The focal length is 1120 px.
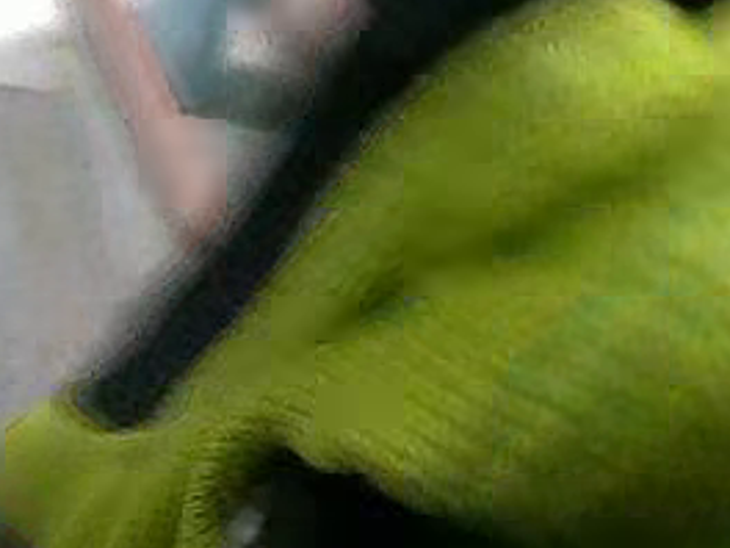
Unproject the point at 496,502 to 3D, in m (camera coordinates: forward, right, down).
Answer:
(0.068, 0.008, 0.014)

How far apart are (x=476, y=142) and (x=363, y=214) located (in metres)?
0.014

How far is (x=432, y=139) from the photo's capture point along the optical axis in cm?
8.7

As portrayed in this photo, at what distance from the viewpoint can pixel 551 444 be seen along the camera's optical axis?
0.214 ft

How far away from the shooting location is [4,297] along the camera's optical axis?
0.908 meters

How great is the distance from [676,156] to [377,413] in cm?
2.6

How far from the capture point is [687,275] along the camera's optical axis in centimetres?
6.3

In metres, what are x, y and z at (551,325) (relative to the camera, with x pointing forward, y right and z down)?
(0.068, 0.011, 0.003)

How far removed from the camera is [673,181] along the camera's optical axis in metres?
0.070

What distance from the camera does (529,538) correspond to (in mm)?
71

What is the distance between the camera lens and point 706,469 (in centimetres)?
6.5

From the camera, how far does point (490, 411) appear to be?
6.8 cm

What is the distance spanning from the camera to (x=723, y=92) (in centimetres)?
7.2

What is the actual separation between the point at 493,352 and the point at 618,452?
0.011m

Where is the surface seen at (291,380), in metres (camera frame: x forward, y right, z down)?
(0.089, -0.006, 0.008)
